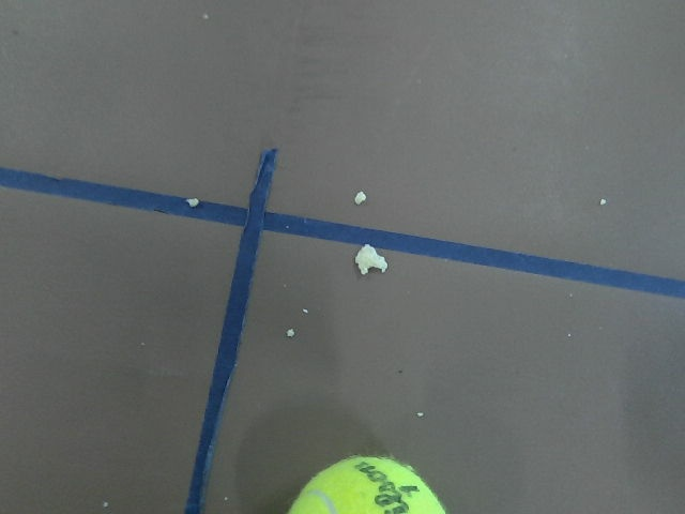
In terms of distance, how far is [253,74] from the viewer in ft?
0.887

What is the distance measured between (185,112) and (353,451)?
0.191 m

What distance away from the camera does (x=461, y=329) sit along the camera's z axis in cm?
25.2

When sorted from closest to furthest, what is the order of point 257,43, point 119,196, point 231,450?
point 231,450 → point 119,196 → point 257,43

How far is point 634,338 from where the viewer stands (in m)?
0.260

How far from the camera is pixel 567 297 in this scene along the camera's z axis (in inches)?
10.27

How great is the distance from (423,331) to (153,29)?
8.53 inches

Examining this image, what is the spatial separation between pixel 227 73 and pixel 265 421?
182 mm

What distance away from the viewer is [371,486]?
0.600 feet

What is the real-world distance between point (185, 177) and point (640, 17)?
0.949ft

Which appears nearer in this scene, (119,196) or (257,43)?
(119,196)

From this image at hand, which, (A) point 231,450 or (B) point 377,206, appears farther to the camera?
(B) point 377,206

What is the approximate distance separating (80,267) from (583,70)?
0.296 metres

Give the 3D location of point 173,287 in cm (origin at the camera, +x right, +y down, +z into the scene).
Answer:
(-8.2, 1.3, 24.2)

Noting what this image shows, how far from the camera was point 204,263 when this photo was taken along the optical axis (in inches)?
9.69

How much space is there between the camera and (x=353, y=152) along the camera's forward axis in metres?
0.267

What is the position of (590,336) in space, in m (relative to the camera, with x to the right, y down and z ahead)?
(0.128, 0.040, 0.258)

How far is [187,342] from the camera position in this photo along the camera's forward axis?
9.34 inches

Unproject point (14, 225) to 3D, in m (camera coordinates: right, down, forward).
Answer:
(-0.159, -0.017, 0.241)

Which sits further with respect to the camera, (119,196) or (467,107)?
(467,107)

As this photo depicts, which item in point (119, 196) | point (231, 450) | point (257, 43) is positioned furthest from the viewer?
point (257, 43)

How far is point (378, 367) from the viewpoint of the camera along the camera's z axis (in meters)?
0.243

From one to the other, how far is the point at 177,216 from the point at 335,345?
0.102 m
